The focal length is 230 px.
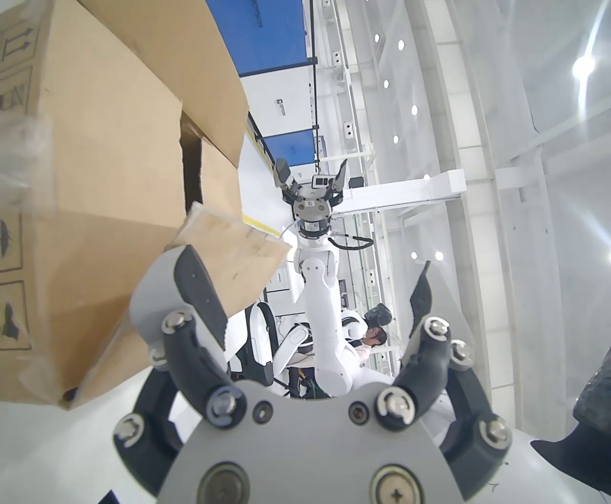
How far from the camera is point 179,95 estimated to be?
8.69 inches

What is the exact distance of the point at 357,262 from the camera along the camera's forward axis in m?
7.10

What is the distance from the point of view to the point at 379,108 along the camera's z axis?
6030 millimetres

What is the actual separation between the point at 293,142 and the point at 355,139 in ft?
9.17

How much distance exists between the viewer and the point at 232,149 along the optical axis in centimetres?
37.5

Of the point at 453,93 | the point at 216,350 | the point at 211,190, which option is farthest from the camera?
the point at 453,93

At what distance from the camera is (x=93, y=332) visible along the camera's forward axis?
0.11 m

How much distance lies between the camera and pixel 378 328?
6.995ft

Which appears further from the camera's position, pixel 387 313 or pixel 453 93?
pixel 453 93

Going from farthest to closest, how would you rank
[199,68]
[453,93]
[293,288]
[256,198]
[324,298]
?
[453,93] > [256,198] > [293,288] > [324,298] > [199,68]

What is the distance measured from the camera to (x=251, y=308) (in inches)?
75.36

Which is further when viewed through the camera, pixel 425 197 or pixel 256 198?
pixel 425 197

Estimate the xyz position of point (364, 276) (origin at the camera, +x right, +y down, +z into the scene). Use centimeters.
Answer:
(161.6, 73.6, 697.8)

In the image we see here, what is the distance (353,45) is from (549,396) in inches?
344.08

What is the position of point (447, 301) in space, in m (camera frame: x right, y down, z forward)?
(0.058, 0.021, 0.098)

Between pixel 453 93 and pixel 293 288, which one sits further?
pixel 453 93

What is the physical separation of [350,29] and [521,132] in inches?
192.97

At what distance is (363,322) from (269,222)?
278.1 cm

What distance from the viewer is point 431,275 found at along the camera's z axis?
0.11 meters

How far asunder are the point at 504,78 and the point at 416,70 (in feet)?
6.23

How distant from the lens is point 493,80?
385.4 centimetres

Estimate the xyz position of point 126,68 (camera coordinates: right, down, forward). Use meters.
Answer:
(-0.129, -0.128, 0.146)

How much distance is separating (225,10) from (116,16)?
8.682 ft
